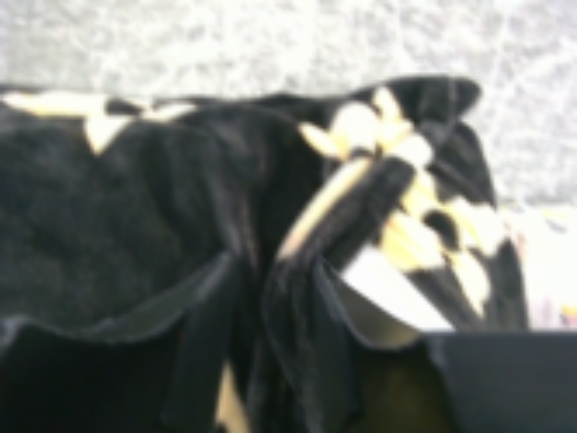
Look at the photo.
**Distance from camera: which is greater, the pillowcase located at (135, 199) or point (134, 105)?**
Point (134, 105).

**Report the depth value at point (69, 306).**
Roughly 13.3 cm.

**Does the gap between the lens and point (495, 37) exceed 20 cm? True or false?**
True.

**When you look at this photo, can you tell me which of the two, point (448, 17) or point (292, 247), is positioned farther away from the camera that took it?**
Point (448, 17).

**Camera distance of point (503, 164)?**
Roughly 43.1 cm.

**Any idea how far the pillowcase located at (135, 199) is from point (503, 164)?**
Roughly 43.4 cm.

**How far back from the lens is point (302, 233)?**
Roughly 15.8 cm.

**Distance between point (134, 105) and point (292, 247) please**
Roughly 16.9 cm.

